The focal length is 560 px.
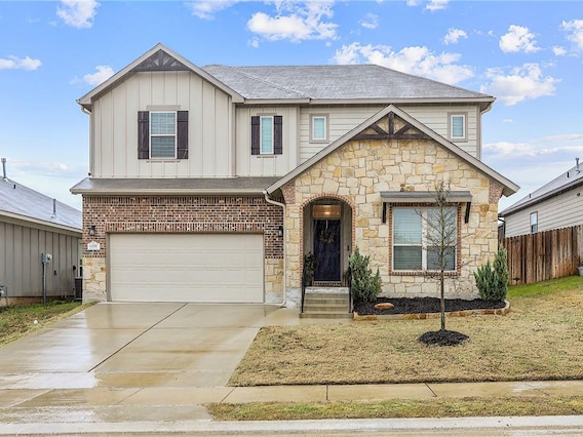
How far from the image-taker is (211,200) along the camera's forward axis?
16299 millimetres

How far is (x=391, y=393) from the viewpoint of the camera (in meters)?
7.54

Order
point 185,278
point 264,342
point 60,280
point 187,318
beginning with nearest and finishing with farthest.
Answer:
point 264,342 < point 187,318 < point 185,278 < point 60,280

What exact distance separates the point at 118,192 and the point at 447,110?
410 inches

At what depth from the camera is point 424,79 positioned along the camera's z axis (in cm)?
1934

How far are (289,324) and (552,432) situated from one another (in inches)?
283

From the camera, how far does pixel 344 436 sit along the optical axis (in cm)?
597

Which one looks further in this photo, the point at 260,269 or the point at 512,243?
the point at 512,243

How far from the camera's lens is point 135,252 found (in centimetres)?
1654

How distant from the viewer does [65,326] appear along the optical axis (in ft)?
43.1

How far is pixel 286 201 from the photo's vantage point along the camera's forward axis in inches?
577

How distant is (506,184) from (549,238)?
7.09 metres

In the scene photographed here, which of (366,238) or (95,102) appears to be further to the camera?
(95,102)

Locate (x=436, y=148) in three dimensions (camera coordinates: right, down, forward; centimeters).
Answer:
(373, -181, 1442)

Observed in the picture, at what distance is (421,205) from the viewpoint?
14451 millimetres

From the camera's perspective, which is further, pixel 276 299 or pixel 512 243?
pixel 512 243

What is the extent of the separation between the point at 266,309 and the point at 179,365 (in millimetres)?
5728

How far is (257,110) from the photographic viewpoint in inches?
682

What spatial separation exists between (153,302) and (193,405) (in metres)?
9.70

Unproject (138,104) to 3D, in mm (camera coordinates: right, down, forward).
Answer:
(-4723, -3522, 17159)

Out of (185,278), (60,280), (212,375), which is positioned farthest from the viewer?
(60,280)

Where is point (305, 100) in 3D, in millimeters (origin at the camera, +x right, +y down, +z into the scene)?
(424, -3645, 17210)

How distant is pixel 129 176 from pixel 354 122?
7213 mm
